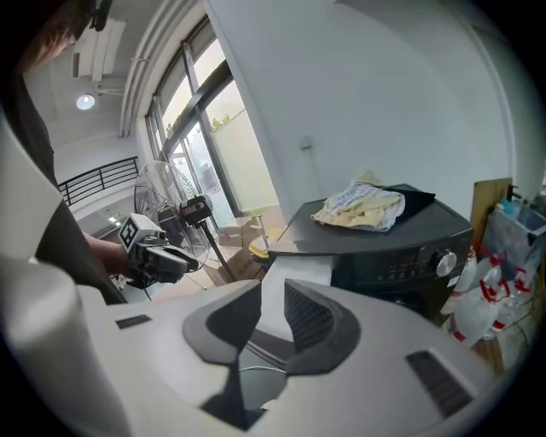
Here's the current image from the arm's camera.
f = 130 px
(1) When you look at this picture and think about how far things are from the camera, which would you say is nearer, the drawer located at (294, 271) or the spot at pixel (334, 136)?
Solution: drawer located at (294, 271)
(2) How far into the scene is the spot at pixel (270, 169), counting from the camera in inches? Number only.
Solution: 42.8
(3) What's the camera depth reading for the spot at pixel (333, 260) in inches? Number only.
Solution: 11.5
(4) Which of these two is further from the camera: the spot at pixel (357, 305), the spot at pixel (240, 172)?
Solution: spot at pixel (240, 172)
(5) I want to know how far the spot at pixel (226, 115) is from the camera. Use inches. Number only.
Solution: 55.9
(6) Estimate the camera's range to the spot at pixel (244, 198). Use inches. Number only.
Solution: 73.9
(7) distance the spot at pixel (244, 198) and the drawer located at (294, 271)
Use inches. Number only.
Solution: 65.7
